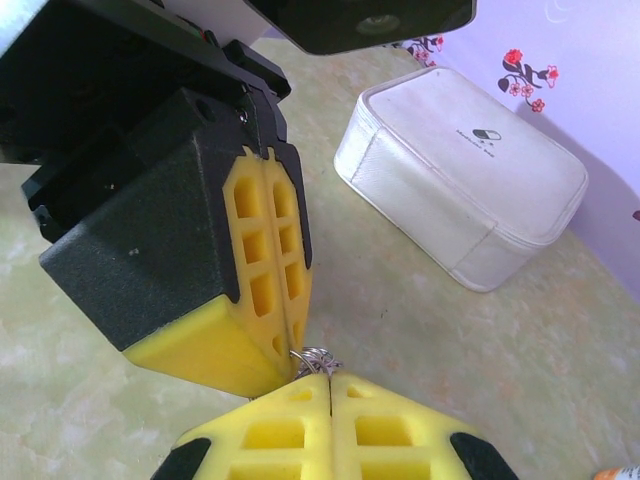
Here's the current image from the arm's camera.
Input: Need to know if the spot at column 494, row 18 is further from the camera than the spot at column 298, row 241.
Output: yes
Input: From where this photo was taken, how far away is the spot at column 22, row 229? [cm] Digits only.
Output: 31.8
Input: Looking at this photo, what's the depth of the spot at column 294, row 30? [cm] Digits only.
Output: 9.7
Input: I want to know how far the spot at column 180, row 216 is from the camera. [cm] Digits only.
Output: 8.4
Input: Quick check: how far is the spot at column 294, row 30 from the spot at column 156, row 120? [cm] Digits only.
Output: 4.1
